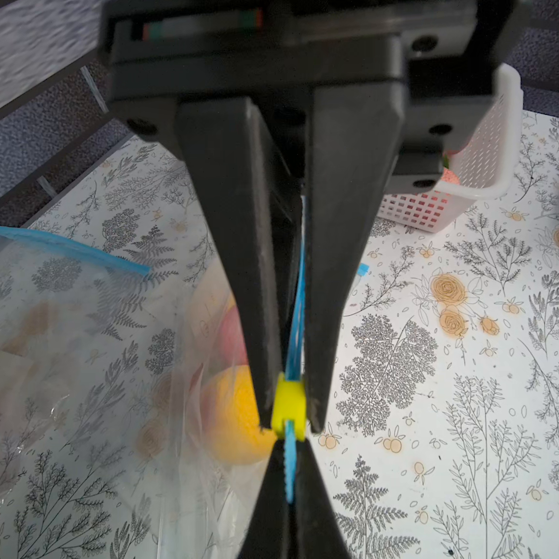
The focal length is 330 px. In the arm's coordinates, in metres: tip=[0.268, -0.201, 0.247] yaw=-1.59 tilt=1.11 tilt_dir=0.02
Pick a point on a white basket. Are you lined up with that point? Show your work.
White basket: at (422, 210)
Spot straight below the gripper: (287, 451)
Error right in the image: about 0.146 m
Error up in the image: about 0.265 m
Image right, in the arm's axes = (cos(yaw), sin(yaw)) = (cos(-1.59), sin(-1.59)) = (-0.019, -1.000)
Image up, in the arm's axes = (-sin(yaw), cos(yaw)) = (1.000, -0.019)
Move = error right * image right + error up * image up = 0.146 * (-0.019, -1.000) + 0.265 * (1.000, -0.019) = (0.262, -0.151) m
New position = tip + move = (0.268, -0.201) + (0.262, -0.151) = (0.530, -0.352) m
Distance to move = sqrt(0.262^2 + (-0.151)^2) = 0.302 m
Lined up (within 0.02 m)? 0.302 >= 0.02, so no
